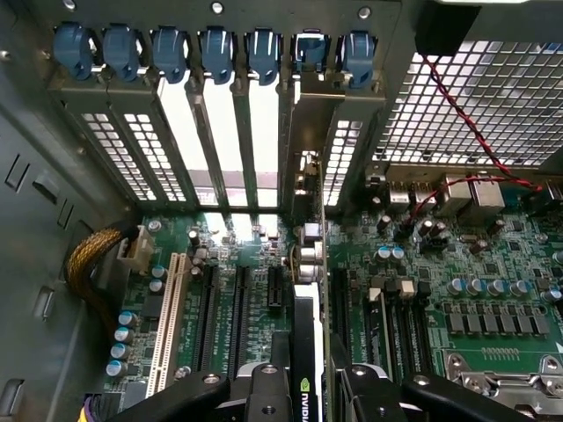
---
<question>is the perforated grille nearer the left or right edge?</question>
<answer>right</answer>
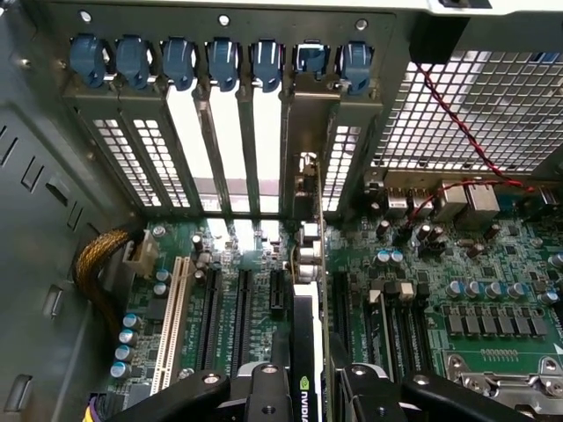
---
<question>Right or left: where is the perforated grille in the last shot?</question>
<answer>left</answer>
